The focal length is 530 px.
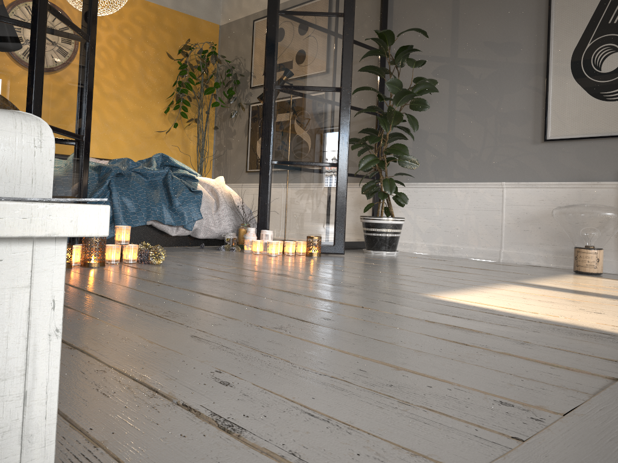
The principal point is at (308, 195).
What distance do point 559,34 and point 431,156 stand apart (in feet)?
4.32

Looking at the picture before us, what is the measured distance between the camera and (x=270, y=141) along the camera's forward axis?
389 centimetres

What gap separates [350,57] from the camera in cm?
390

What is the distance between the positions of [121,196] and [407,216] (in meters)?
2.37

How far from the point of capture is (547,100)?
12.5 ft

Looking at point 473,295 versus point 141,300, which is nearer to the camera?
point 141,300

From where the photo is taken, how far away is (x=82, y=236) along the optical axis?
0.40m

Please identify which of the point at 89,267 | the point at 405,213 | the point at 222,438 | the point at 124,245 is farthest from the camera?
the point at 405,213

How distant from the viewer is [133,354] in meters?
1.14

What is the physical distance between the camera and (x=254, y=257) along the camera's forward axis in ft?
11.3

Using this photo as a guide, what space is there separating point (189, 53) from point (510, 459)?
5856mm

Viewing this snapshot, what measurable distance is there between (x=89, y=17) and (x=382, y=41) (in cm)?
213

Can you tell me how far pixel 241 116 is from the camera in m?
6.41

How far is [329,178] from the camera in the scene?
3891mm

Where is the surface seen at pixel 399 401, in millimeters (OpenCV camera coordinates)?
(157, 358, 925)

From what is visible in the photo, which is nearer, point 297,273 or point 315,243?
point 297,273

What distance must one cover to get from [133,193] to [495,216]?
8.71ft

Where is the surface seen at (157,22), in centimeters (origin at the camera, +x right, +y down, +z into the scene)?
(-176, -201, 620)

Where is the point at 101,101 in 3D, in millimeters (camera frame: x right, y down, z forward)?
(-2231, -1007, 5746)

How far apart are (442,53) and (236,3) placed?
10.4 feet

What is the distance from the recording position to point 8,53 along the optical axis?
8.90 feet

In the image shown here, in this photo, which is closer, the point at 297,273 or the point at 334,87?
the point at 297,273

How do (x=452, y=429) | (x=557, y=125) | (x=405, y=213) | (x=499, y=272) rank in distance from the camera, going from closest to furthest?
(x=452, y=429)
(x=499, y=272)
(x=557, y=125)
(x=405, y=213)
